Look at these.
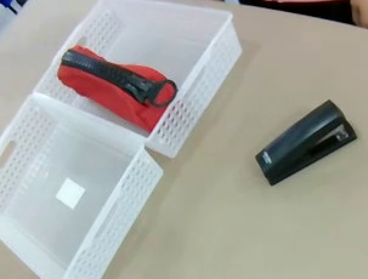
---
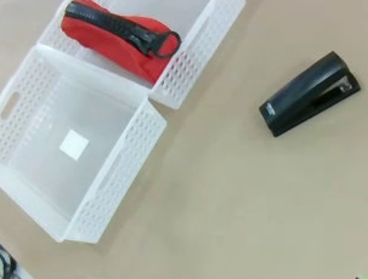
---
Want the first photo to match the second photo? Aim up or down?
down

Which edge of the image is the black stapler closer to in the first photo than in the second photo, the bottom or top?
bottom

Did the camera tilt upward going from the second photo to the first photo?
yes

